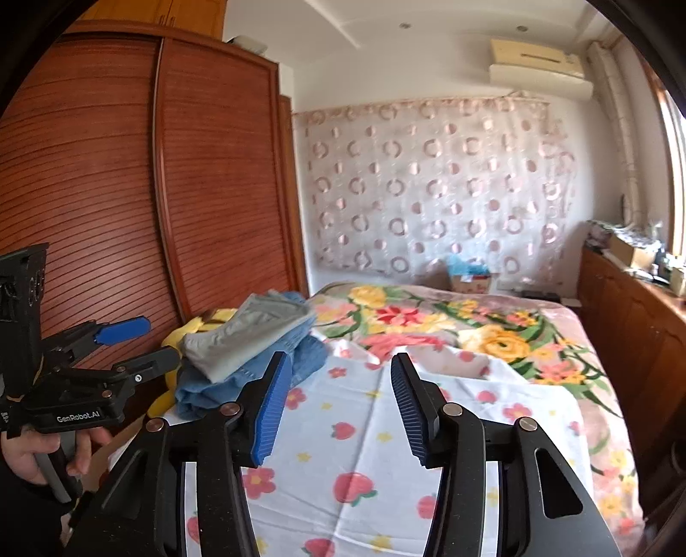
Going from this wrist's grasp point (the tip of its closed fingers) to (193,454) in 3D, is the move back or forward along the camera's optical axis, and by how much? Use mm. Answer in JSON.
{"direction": "back", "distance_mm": 67}

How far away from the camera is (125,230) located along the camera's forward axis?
2.179 feet

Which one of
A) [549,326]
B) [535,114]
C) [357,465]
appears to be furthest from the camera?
[535,114]

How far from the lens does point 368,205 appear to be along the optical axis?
6.651ft

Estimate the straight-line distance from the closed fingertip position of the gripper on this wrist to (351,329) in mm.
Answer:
956

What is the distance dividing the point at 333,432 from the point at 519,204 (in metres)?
1.884

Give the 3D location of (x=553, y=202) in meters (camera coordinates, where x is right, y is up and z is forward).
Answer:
(1.474, 0.636, 1.352)

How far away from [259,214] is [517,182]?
1673mm

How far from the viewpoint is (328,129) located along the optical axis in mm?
1923

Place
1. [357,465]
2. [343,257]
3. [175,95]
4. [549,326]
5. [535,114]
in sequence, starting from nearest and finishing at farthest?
[357,465], [175,95], [549,326], [535,114], [343,257]

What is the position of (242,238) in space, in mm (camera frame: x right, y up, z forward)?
(-442, 244, 1130)

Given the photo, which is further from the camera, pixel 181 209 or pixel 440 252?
pixel 440 252

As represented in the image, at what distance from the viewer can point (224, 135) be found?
3.041 feet

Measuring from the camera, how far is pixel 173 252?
0.828 metres

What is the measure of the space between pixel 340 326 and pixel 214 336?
2.389 ft

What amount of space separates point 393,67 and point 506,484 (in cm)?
235.0

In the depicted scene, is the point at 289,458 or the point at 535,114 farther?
the point at 535,114

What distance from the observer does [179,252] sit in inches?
33.56

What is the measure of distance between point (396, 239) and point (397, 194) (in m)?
0.353

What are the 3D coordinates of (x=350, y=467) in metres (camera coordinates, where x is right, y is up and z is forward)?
(0.011, -0.213, 0.279)

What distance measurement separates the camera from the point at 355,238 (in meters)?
2.179

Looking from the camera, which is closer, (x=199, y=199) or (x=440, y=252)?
(x=199, y=199)

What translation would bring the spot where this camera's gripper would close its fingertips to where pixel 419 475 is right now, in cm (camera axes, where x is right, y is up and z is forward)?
(9.1, -17.9, 12.4)

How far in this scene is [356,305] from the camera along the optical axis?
1.277 metres

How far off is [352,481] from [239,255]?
104.9 cm

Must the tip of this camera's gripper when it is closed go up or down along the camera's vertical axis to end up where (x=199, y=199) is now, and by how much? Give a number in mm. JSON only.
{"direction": "up", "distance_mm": 400}

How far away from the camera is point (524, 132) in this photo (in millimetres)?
1276
